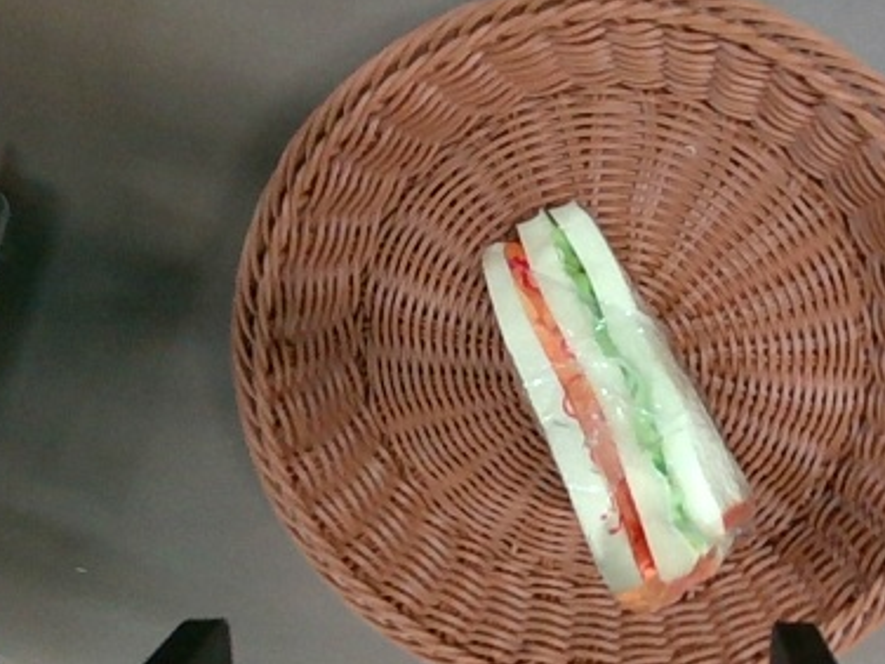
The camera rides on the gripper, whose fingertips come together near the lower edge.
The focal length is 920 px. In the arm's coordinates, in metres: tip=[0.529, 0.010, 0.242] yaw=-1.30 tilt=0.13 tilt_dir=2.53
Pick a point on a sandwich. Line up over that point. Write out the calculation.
Sandwich: pixel (610, 408)
Where the gripper would land: (583, 382)
Gap right in the picture ≈ 0.010 m
Gap up in the picture ≈ -0.007 m
Picture right, in the arm's axes = (cos(yaw), sin(yaw)) = (cos(-1.30), sin(-1.30)) = (0.267, -0.964)
Picture up, in the arm's axes = (-sin(yaw), cos(yaw)) = (0.964, 0.267)
Move = gap right × picture right + gap up × picture up = 0.010 × (0.267, -0.964) + (-0.007) × (0.964, 0.267) = (-0.004, -0.012) m
New position = tip + move = (0.529, 0.010) + (-0.004, -0.012) = (0.525, -0.002) m
Length of the move = √((-0.004)² + (-0.012)²) = 0.013 m
Lined up to begin with (within 0.02 m)? 0.013 < 0.02, so yes
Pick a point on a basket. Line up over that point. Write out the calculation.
Basket: pixel (806, 283)
Where the gripper would land: (583, 382)
Gap right in the picture ≈ 0.084 m
Gap up in the picture ≈ 0.022 m
Picture right, in the arm's axes = (cos(yaw), sin(yaw)) = (cos(-1.30), sin(-1.30)) = (0.267, -0.964)
Picture up, in the arm's axes = (-sin(yaw), cos(yaw)) = (0.964, 0.267)
Move = gap right × picture right + gap up × picture up = 0.084 × (0.267, -0.964) + 0.022 × (0.964, 0.267) = (0.044, -0.075) m
New position = tip + move = (0.529, 0.010) + (0.044, -0.075) = (0.573, -0.065) m
Length of the move = √(0.044² + (-0.075)²) = 0.087 m
Lined up to begin with (within 0.02 m)? 0.087 ≥ 0.02, so no
